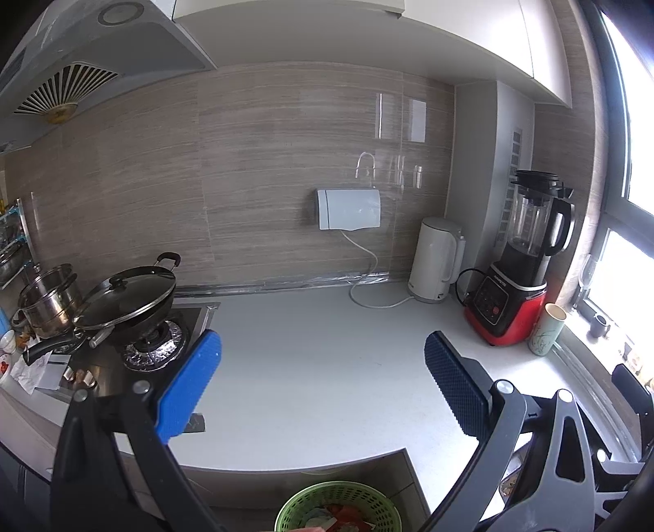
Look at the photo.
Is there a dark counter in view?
No.
How far does the camera sit from the point at (110, 307)? No need to be exact. Reply in plain English.
The point at (110, 307) sits 397 millimeters from the camera.
Distance of the point at (136, 202) from the lens? No need to be exact. Reply in plain English.
The distance from the camera to the point at (136, 202) is 615 millimeters.
